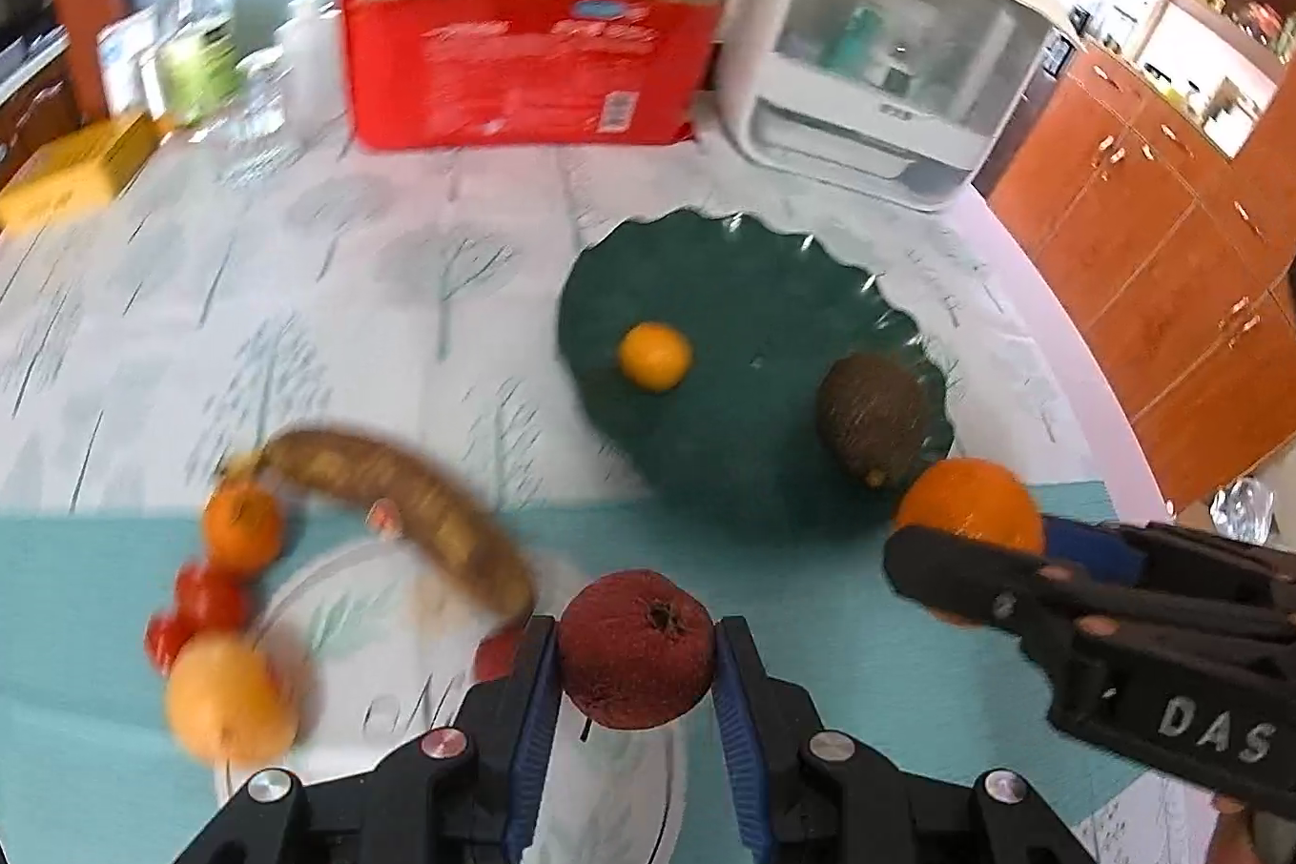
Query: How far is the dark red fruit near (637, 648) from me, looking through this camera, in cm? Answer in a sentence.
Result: From the lens, the dark red fruit near (637, 648) is about 10.6 cm away.
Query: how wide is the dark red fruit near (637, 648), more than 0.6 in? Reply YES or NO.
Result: YES
